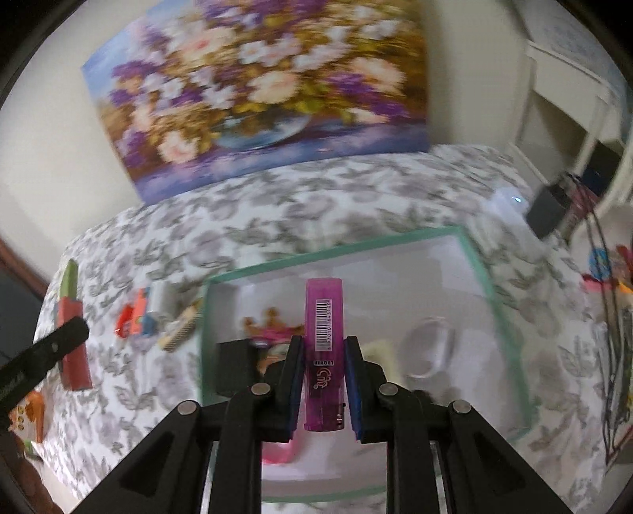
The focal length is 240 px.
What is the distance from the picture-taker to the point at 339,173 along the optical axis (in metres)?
0.359

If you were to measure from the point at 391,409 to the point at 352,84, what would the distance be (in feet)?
1.311

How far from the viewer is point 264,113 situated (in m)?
0.316

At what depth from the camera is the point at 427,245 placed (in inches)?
10.24

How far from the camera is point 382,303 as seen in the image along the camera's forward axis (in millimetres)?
241

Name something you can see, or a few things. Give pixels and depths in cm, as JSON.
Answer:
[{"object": "dark block", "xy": [234, 367], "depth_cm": 20.1}, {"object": "small crown-like trinket", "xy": [273, 328], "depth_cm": 21.7}, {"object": "green-rimmed white box", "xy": [480, 272], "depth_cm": 21.6}, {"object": "purple lighter", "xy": [323, 348], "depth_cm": 11.1}]

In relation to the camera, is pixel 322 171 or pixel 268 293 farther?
pixel 322 171

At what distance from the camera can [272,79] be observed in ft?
0.889

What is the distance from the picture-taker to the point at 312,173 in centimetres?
36.8

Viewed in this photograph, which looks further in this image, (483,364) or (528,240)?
(528,240)

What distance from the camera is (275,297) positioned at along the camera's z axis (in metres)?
0.263

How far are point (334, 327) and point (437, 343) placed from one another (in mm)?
119

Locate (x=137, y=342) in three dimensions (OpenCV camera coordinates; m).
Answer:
(-0.258, 0.090, 0.263)

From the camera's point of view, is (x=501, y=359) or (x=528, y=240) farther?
(x=528, y=240)

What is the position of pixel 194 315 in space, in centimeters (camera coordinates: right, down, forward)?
(-14.4, 4.2, 25.0)

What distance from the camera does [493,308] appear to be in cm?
19.9

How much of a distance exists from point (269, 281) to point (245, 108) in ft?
0.932

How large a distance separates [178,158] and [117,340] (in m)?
0.336
